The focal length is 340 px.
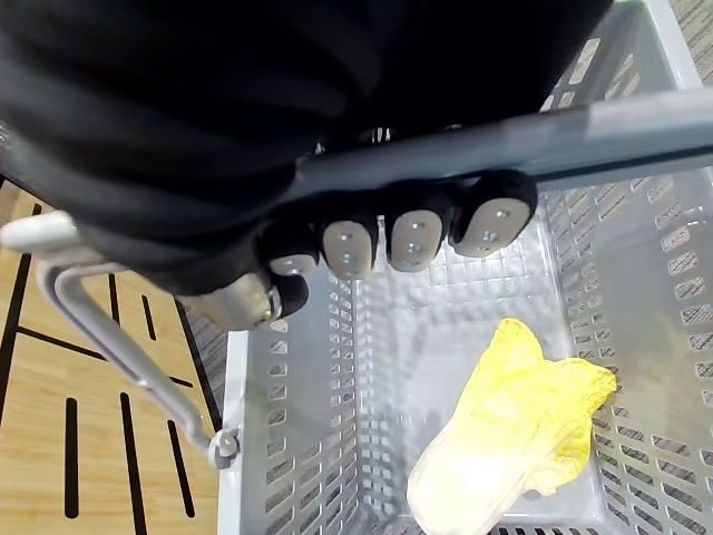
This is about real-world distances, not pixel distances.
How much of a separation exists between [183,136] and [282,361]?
195mm

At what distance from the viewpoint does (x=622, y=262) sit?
21.5cm

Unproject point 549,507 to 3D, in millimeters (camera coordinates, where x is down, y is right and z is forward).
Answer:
(184, 163, 272)

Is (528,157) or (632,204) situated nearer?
(528,157)

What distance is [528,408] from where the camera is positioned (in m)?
0.27

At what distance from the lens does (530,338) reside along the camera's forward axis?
0.969 feet

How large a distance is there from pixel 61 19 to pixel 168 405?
154 mm

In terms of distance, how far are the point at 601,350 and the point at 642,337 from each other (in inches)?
1.98

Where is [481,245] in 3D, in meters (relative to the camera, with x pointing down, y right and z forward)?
(-0.010, 0.037, 0.093)

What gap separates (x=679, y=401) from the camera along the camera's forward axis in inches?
7.07

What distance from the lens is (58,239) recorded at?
0.321 feet

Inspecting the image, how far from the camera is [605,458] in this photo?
10.01 inches

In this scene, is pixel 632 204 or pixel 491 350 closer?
pixel 632 204

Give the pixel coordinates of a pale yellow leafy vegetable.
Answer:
[514, 436]

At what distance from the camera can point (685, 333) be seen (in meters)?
0.17

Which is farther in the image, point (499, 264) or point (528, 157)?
point (499, 264)

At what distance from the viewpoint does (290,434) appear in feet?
0.75

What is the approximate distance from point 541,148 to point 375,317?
0.29 m
